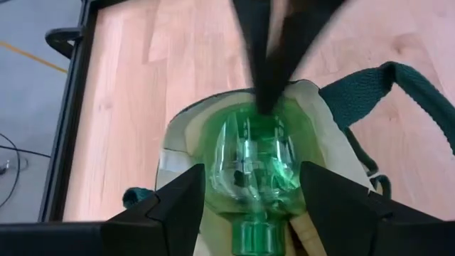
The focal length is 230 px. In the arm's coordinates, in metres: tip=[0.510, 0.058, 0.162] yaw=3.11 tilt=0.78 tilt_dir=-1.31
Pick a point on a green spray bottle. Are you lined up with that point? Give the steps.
Green spray bottle: at (253, 167)
Going straight down, the gripper lands at: (254, 174)
Gap right in the image: about 0.000 m
Gap up in the image: about 0.004 m
Image right, in the arm's axes = (cos(yaw), sin(yaw)) = (cos(3.11), sin(3.11)) = (-1.000, 0.032)
Image up, in the arm's axes = (-sin(yaw), cos(yaw)) = (-0.032, -1.000)
Move = gap right * image right + gap up * image up = 0.000 * (-1.000, 0.032) + 0.004 * (-0.032, -1.000) = (0.000, -0.004) m
Target = tip + move = (0.510, 0.058) + (0.000, -0.004) = (0.510, 0.054) m
Length of the move = sqrt(0.000^2 + (-0.004)^2) = 0.004 m
Lined up (within 0.02 m)? 0.004 < 0.02, so yes
